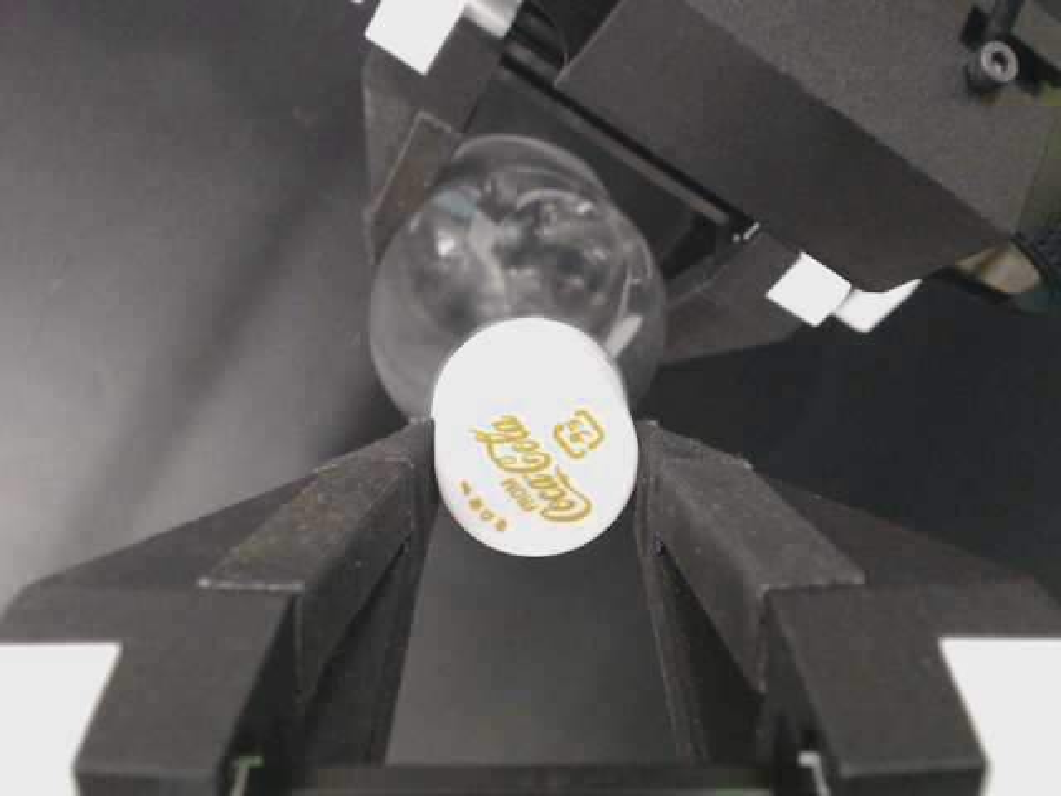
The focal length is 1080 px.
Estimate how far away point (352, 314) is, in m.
0.356
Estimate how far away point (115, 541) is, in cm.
37.9
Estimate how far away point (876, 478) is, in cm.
38.5
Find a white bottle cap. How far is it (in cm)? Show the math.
Position in the image: (534, 440)
Edges: (522, 319), (545, 554)
Apparent span = √((545 − 522)² + (554 − 319)²) = 236 px
Real span ≈ 3.8 cm
Depth = focal length × real span / apparent span = 1080 × 3.8 / 236 = 17.4 cm
